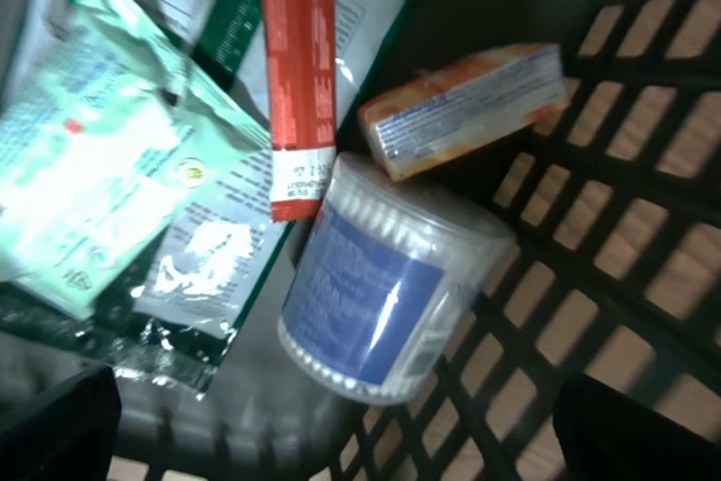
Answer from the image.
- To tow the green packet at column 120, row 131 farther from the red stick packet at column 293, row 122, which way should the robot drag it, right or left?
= left
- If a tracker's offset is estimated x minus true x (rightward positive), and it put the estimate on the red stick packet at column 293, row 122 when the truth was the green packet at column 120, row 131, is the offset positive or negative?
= positive
